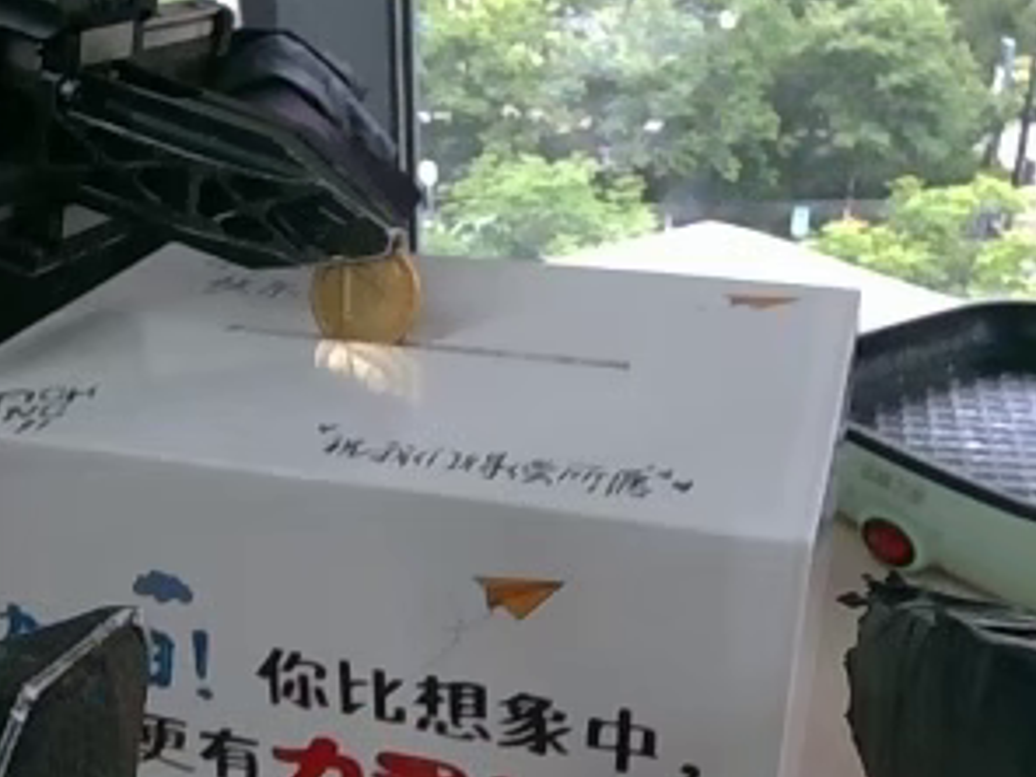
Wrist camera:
required jaw opening for the gold coin (centimeters) ... 2
depth reading for the gold coin (centimeters) ... 27
